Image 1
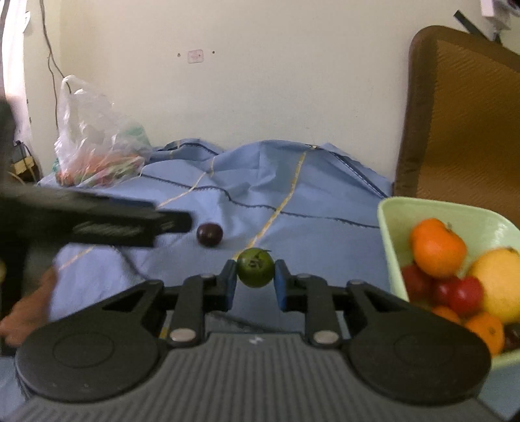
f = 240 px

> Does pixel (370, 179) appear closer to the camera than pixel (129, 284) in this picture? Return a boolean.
False
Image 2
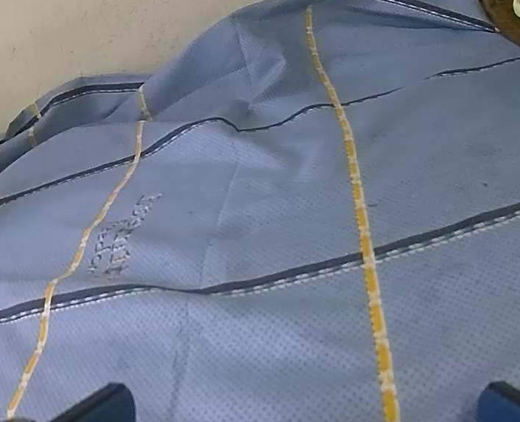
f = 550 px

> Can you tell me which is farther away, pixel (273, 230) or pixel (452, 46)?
pixel (452, 46)
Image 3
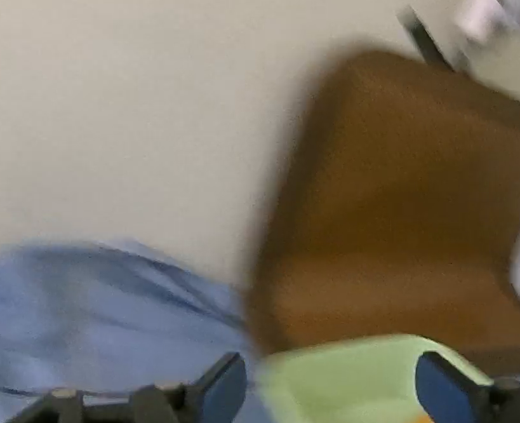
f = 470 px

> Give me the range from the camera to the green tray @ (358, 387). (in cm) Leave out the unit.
34
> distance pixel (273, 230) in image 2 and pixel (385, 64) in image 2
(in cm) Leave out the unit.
20
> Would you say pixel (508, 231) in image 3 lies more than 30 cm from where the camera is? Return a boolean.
True
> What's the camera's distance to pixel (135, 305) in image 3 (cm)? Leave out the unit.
40
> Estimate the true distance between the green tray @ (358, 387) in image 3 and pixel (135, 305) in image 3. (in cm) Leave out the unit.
20
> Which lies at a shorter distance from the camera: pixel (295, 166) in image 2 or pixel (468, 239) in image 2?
pixel (468, 239) in image 2
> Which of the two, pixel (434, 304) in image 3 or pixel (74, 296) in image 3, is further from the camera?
pixel (434, 304) in image 3
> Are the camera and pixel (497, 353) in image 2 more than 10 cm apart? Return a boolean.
True
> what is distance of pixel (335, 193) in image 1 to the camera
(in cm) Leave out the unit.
33
